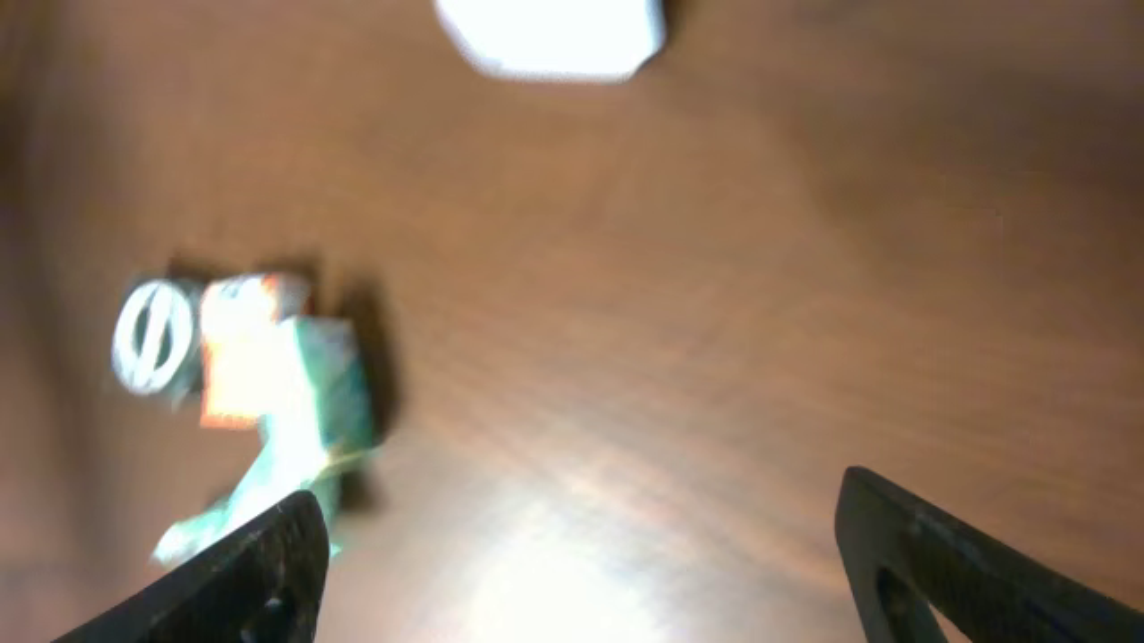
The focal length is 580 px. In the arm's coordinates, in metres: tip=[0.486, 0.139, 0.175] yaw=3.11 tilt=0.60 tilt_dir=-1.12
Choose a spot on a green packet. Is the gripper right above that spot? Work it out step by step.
Green packet: at (315, 427)
Going straight down, the gripper lands at: (688, 429)
Gap right in the picture ≈ -0.177 m
Gap up in the picture ≈ -0.002 m
Picture right, in the arm's axes = (cos(yaw), sin(yaw)) = (cos(3.11), sin(3.11)) = (-1.000, 0.032)
Picture up, in the arm's axes = (-sin(yaw), cos(yaw)) = (-0.032, -1.000)
Move = gap right * picture right + gap up * picture up = -0.177 * (-1.000, 0.032) + (-0.002) * (-0.032, -1.000) = (0.177, -0.004) m
Goal = tip + move = (0.486, 0.139) + (0.177, -0.004) = (0.663, 0.135) m
Length of the move = sqrt(0.177^2 + (-0.004)^2) = 0.177 m
Lined up (within 0.02 m)? 0.177 >= 0.02, so no
